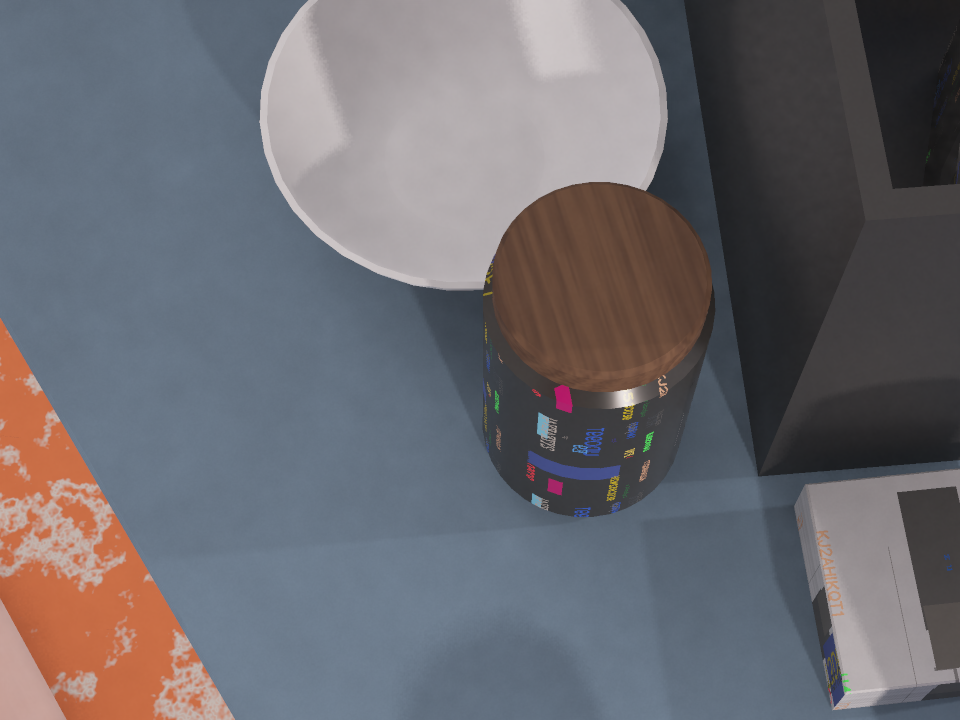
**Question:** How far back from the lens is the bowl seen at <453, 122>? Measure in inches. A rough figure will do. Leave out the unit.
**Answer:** 31

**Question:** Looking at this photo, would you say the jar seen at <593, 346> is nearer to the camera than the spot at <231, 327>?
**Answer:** Yes

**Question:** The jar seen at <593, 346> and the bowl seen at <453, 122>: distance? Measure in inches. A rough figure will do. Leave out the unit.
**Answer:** 9

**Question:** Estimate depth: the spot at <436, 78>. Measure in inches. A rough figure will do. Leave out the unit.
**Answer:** 31

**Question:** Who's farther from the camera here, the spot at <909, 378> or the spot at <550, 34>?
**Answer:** spot at <550, 34>

